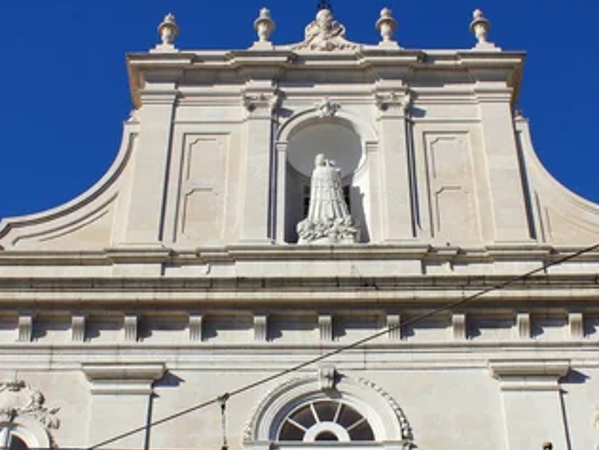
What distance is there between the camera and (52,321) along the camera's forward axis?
20.1m

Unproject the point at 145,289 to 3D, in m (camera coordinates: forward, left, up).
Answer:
(20.07, 2.56, -1.07)

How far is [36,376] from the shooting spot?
19511mm

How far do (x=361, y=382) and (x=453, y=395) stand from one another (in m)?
1.50

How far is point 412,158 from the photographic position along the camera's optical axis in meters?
22.9

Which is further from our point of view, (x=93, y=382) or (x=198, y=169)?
(x=198, y=169)

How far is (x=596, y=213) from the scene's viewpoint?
72.7ft

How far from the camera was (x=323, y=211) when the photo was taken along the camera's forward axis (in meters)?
22.1

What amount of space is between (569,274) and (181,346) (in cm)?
663

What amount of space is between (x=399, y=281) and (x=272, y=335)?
228 centimetres

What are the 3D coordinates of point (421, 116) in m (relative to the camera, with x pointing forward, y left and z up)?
(23.68, -2.39, 2.11)

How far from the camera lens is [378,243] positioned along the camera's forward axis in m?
21.2

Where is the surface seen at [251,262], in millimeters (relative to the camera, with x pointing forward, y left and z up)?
(20979, 839, -659)

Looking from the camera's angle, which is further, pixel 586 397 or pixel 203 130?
pixel 203 130

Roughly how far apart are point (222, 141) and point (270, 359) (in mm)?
5410

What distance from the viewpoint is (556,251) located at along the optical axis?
21.1m

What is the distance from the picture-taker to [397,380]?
19.3 metres

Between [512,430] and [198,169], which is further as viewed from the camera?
[198,169]

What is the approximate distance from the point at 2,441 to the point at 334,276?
19.4 feet

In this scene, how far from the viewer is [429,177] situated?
22611 millimetres

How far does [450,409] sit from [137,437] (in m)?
4.93
